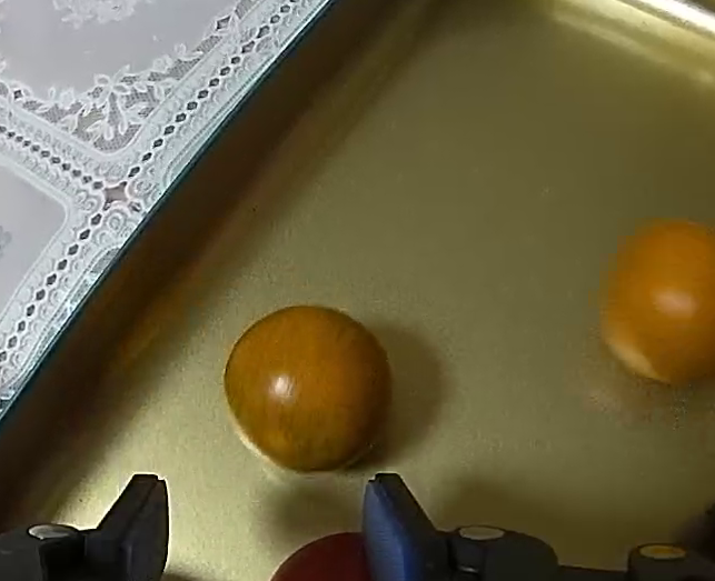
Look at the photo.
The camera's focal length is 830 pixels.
The estimated depth of point <703, 523> from the camera is 18.2 cm.
The camera's distance to the gold metal tray @ <651, 112> comes out to 22.8 cm.
Between point <688, 358> and the gold metal tray @ <651, 112>, the distance is 8.0 cm.
